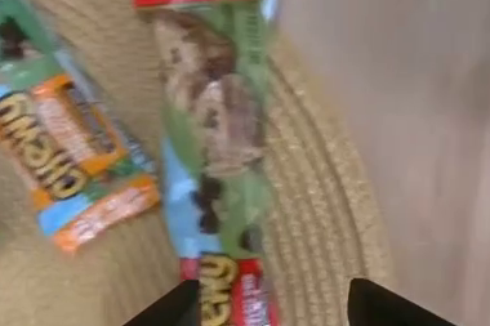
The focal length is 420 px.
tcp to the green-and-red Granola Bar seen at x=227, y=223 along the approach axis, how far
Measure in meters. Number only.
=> 0.027
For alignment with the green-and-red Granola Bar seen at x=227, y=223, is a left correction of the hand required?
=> Yes
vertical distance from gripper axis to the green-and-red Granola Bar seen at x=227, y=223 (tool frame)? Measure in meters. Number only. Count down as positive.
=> -0.010
